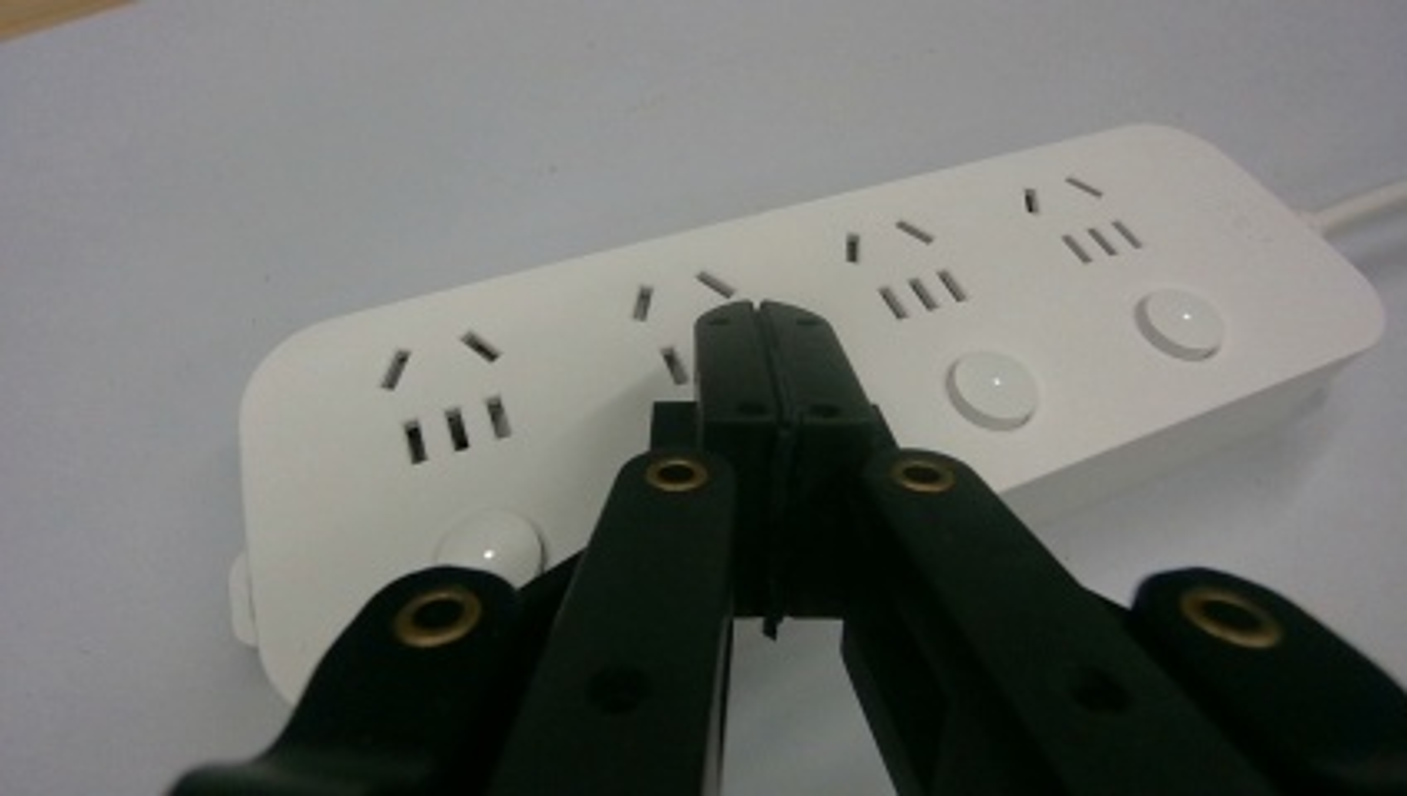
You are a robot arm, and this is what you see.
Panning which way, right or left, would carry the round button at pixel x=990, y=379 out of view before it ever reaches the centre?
left
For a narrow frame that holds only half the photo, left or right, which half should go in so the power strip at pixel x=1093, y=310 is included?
right
